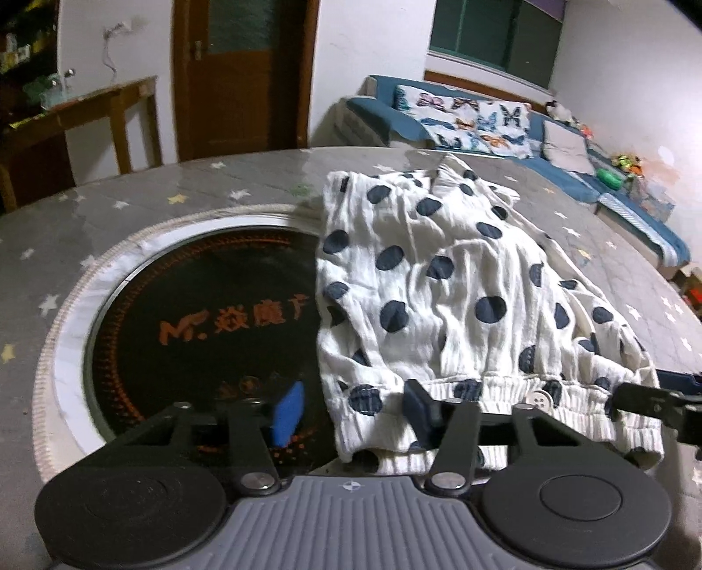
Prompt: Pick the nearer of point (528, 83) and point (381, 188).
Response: Point (381, 188).

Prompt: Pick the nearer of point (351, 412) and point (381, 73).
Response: Point (351, 412).

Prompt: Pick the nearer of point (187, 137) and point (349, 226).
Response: Point (349, 226).

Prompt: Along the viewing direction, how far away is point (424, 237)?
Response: Approximately 231 mm.

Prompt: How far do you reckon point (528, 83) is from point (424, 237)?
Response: Approximately 3505 mm.

